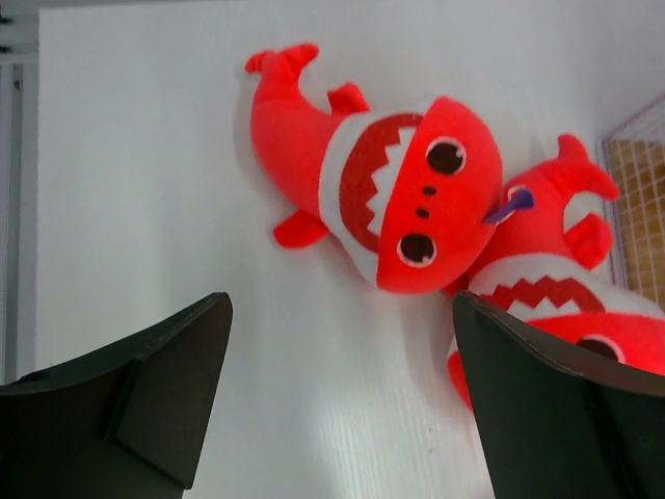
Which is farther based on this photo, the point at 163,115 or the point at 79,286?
the point at 163,115

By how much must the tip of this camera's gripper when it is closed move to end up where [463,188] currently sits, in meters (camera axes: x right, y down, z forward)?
(0.072, -0.055, 0.087)

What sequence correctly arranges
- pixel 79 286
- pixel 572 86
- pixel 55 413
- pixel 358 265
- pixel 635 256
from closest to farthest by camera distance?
pixel 55 413 < pixel 358 265 < pixel 79 286 < pixel 635 256 < pixel 572 86

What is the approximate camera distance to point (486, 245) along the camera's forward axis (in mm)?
279

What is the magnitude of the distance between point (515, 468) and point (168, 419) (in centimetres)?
8.4

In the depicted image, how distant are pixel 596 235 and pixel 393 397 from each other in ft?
0.59

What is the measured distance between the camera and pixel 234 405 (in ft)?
0.93

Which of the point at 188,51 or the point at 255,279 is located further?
the point at 188,51

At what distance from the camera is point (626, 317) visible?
8.59 inches

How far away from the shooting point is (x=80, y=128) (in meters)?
0.32

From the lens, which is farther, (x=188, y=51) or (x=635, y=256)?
(x=188, y=51)

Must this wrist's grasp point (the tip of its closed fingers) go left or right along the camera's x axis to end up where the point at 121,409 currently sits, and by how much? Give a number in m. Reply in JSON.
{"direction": "left", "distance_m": 0.043}

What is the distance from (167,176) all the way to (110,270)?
0.08 metres

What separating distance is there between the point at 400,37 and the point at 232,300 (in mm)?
277

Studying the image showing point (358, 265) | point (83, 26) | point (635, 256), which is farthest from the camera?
point (83, 26)

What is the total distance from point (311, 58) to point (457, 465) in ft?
1.03

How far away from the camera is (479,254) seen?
265mm

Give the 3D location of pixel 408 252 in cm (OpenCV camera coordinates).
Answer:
(4.3, 0.1, 24.8)

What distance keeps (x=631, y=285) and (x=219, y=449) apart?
336 mm

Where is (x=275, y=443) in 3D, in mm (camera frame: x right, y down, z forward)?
(-43, 134, 281)

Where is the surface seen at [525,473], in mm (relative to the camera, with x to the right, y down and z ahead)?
(42, 50, 90)

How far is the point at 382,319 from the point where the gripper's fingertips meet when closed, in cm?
16.4

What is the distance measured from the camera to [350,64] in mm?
357

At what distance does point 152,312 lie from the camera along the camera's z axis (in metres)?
0.29

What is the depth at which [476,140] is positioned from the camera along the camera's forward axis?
243 mm

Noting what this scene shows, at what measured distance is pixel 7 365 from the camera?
286mm

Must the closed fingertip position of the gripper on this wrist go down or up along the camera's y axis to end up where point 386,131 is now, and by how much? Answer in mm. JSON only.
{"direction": "up", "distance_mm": 91}
